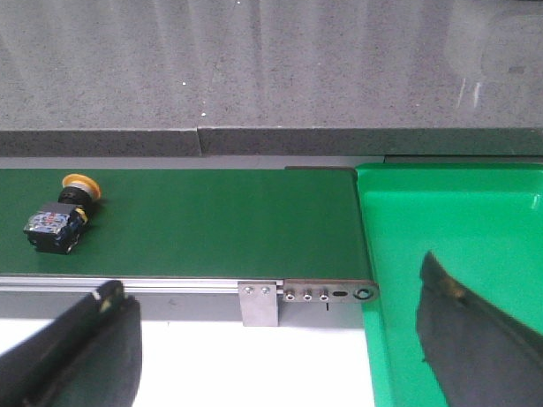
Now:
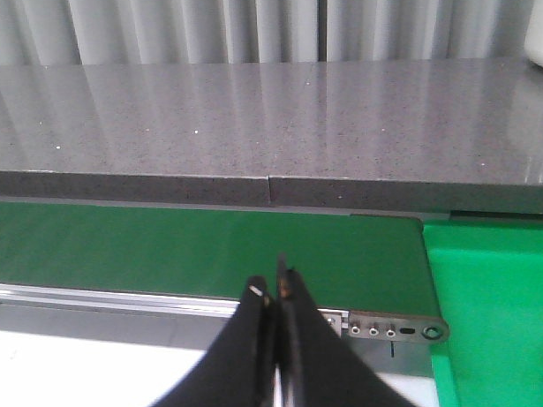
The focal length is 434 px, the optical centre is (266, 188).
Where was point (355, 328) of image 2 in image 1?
[289, 296]
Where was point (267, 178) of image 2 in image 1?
[196, 130]
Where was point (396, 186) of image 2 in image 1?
[332, 134]
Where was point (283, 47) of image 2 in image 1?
out of view
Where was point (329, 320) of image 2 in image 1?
[264, 289]
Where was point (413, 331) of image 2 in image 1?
[346, 293]
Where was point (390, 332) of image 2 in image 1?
[323, 297]
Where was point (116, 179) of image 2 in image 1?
[22, 136]
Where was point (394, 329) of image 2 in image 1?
[327, 294]
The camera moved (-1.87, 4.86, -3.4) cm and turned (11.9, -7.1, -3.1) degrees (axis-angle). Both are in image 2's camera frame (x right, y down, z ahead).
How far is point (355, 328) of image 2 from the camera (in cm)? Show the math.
Same point in image 1: (289, 296)
Lens distortion: small
With the camera's turn undone = (289, 296) rotated by (-11.9, 7.1, 3.1) degrees = (339, 404)
Parallax in y = 404 - 328 = 76 px
Pixels from centre = 404 - 188 = 216 px
Depth = (focal length * move down - pixels from centre * move ahead) / parallax = (434 * 4.86 - 216 * (-3.4)) / 76 = (2109.24 - (-734.4)) / 76 = 2843.64 / 76 = 37.4 cm
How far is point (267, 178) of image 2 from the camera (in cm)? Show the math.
Same point in image 1: (196, 130)
Lens distortion: small
With the camera's turn undone = (196, 130) rotated by (-11.9, 7.1, 3.1) degrees = (252, 219)
Parallax in y = 219 - 178 = 41 px
Pixels from centre = 219 - 188 = 31 px
Depth = (focal length * move down - pixels from centre * move ahead) / parallax = (434 * 4.86 - 31 * (-3.4)) / 41 = (2109.24 - (-105.4)) / 41 = 2214.64 / 41 = 54.0 cm
